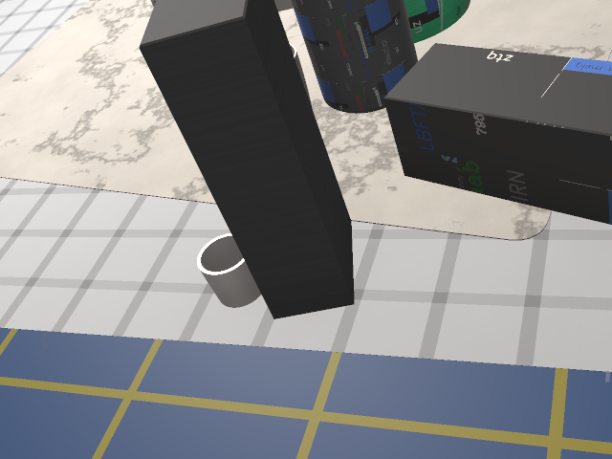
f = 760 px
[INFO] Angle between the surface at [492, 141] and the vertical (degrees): 0
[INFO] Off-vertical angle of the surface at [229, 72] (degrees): 0
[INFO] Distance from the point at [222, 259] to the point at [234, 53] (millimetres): 166
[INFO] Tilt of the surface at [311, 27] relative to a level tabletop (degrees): 90
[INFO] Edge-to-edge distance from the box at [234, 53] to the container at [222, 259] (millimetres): 5
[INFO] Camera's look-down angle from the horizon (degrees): 40
